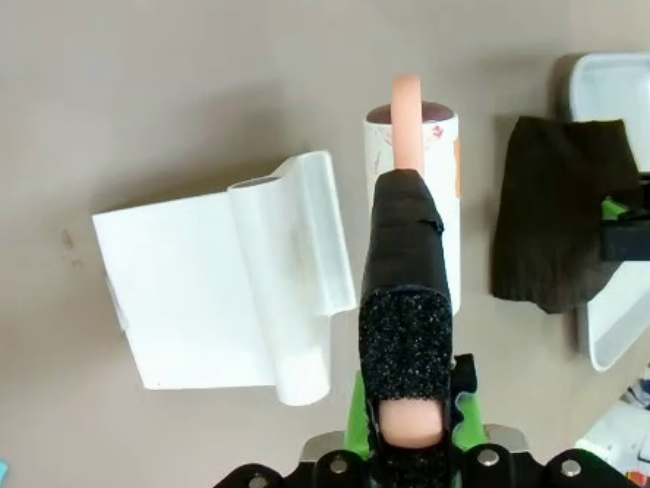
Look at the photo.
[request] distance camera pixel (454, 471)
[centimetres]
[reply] Its depth is about 10.8 cm.
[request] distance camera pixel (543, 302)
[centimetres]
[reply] Its depth is about 43.8 cm.
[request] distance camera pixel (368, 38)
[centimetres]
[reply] Its depth is about 35.2 cm.
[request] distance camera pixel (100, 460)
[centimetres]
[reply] Its depth is about 27.7 cm.
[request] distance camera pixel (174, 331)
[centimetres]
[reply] Its depth is about 27.0 cm.
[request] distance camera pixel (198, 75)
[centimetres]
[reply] Its depth is about 28.8 cm.
